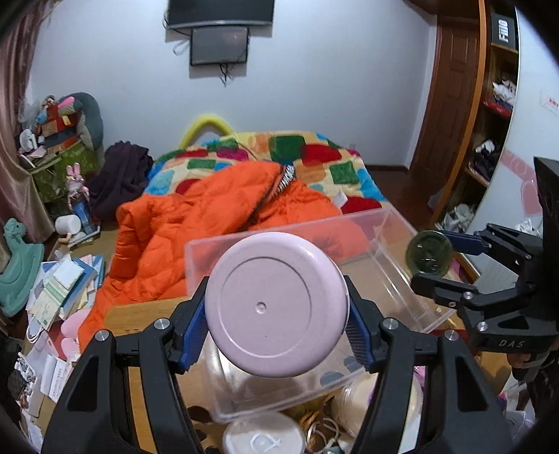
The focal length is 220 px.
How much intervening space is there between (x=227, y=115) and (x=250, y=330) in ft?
5.568

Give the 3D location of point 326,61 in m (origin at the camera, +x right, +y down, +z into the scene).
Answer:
(0.380, -1.312, 1.369)

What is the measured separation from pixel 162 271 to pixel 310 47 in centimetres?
179.0

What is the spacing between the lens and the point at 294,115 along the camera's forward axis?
5.367 feet

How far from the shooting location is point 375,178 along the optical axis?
2.069m

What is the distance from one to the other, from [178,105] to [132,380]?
1664mm

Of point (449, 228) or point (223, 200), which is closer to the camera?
point (223, 200)

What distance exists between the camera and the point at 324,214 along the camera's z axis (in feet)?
1.303

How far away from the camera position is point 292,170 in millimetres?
455

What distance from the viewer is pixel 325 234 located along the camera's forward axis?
25.2cm

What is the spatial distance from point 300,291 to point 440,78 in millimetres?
2557

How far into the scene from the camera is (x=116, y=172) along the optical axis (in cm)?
68.3

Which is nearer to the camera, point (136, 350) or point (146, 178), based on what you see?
point (136, 350)

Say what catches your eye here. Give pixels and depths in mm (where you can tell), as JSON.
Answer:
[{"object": "clear plastic bin", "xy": [392, 239]}, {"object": "bench", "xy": [140, 315], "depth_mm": 204}]

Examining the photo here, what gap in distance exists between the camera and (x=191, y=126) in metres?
1.447

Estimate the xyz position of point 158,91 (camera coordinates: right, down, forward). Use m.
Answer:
(-0.863, -0.962, 1.187)

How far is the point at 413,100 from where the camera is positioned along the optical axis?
1.751 m

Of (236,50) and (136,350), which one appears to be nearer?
(136,350)
